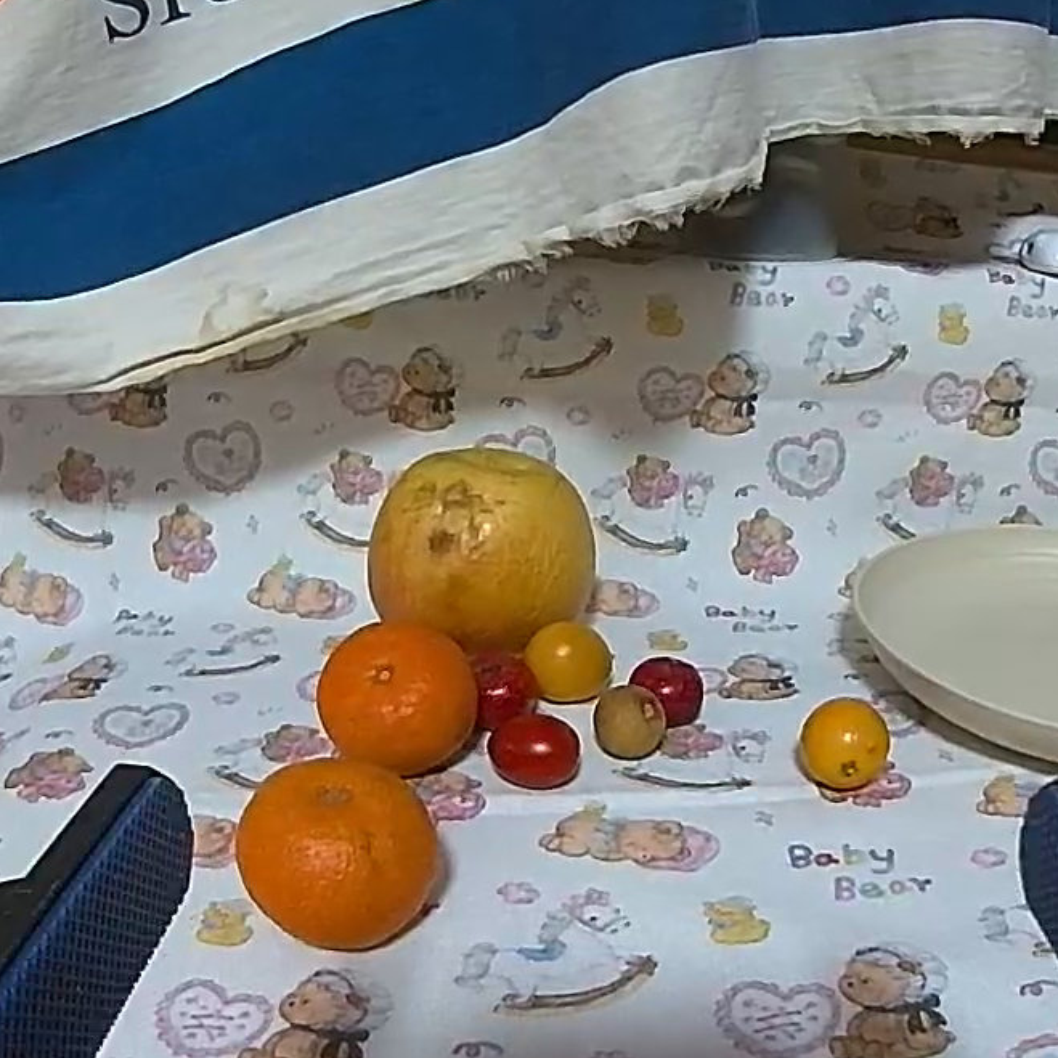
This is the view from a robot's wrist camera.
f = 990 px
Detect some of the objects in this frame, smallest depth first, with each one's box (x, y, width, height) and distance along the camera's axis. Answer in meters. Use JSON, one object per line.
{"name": "orange fruit", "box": [233, 758, 207, 194], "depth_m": 0.209}
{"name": "orange fruit", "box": [798, 697, 93, 96], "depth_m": 0.283}
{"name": "orange fruit", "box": [315, 623, 163, 152], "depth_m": 0.287}
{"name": "red cherry tomato", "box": [488, 713, 93, 77], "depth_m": 0.289}
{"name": "small yellow fruit", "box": [591, 684, 77, 75], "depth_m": 0.303}
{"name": "red cherry tomato", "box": [472, 652, 67, 82], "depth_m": 0.319}
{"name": "red cherry tomato", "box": [629, 657, 76, 70], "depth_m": 0.326}
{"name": "orange fruit", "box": [522, 620, 91, 83], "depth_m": 0.336}
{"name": "orange fruit", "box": [368, 448, 228, 205], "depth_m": 0.345}

